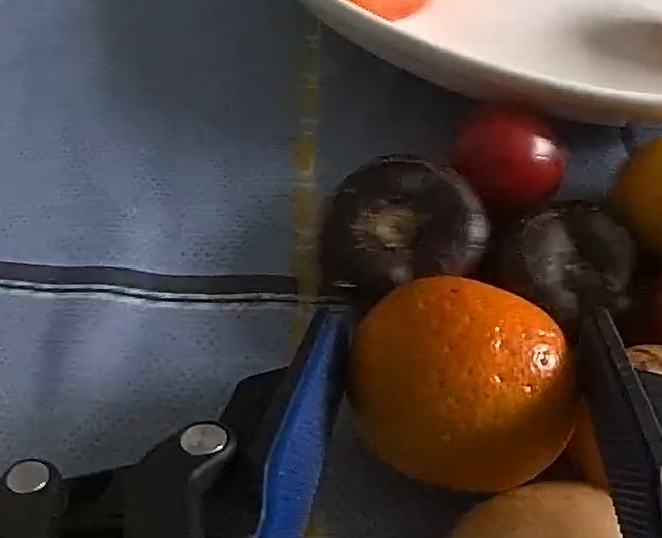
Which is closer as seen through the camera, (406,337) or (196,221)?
(406,337)

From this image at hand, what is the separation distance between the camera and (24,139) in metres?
0.189

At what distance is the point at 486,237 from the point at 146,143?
11.0 centimetres

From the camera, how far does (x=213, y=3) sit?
225 millimetres

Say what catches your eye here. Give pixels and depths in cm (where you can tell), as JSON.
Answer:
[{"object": "blue cloth", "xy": [11, 106], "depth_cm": 19.6}, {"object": "white dish", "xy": [562, 76]}, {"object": "big orange", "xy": [462, 382], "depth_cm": 10.5}]

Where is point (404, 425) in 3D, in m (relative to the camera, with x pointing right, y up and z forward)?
(0.012, -0.029, 0.110)

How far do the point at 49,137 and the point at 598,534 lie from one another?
191mm

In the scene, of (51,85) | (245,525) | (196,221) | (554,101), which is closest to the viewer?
(245,525)

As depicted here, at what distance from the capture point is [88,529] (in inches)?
3.02

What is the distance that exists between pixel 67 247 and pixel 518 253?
12.4 cm

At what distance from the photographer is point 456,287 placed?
4.53 inches

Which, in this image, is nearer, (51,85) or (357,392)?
(357,392)

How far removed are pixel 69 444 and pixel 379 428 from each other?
0.079 m

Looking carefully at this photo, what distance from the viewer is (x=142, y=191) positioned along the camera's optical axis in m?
0.179

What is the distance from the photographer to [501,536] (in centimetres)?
10.5

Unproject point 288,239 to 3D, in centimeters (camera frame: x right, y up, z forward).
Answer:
(-1.2, 0.8, 17.0)

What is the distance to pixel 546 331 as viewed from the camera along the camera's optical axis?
0.108 meters

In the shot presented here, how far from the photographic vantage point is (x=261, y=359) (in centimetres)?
15.2
